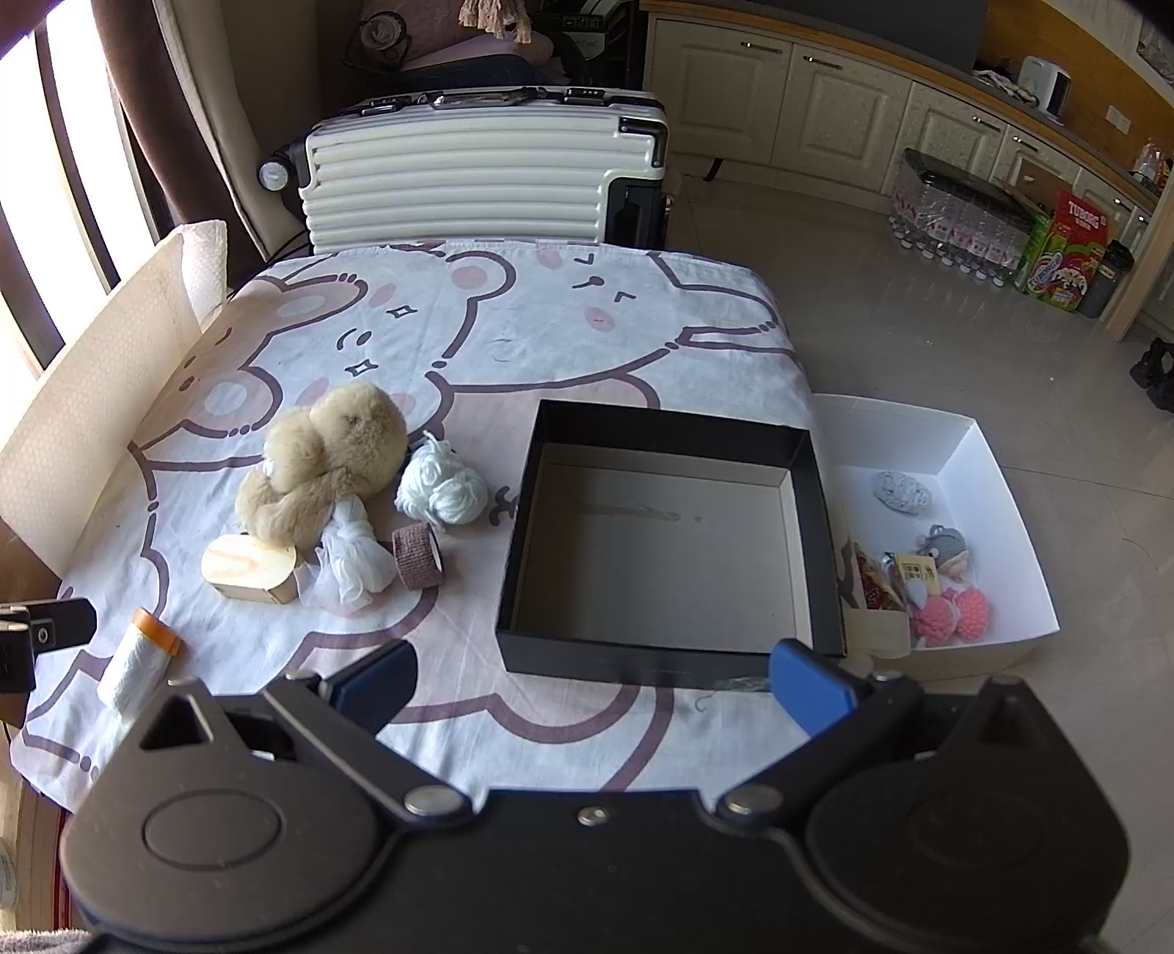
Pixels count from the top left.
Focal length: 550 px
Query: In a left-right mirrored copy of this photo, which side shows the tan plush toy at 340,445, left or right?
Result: right
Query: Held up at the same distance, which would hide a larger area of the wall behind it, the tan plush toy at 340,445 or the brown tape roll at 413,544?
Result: the tan plush toy
